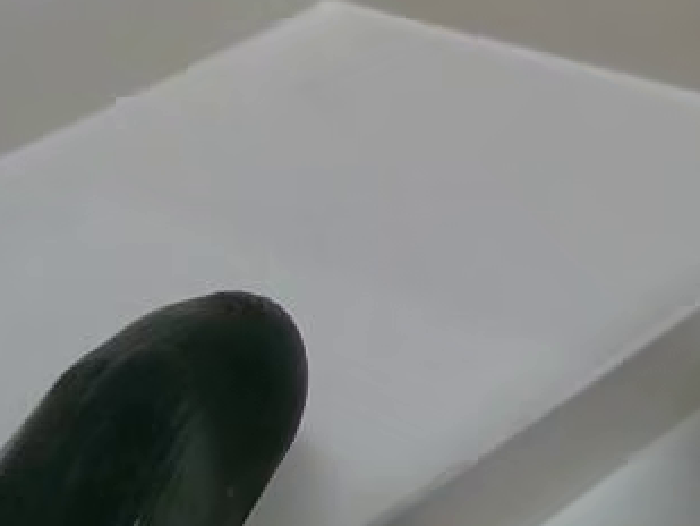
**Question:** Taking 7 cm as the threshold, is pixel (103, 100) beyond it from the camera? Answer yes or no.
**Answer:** yes

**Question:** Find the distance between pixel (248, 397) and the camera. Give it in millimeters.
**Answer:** It's 86 mm away.

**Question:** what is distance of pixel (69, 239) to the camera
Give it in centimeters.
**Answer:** It's roughly 15.5 cm from the lens.

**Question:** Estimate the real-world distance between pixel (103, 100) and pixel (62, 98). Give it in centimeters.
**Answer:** Looks like 0.7 cm.

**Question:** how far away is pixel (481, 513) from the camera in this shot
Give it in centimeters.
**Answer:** It's roughly 10.4 cm from the lens.

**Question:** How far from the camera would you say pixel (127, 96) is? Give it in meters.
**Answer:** Pixel (127, 96) sits about 0.174 m away.

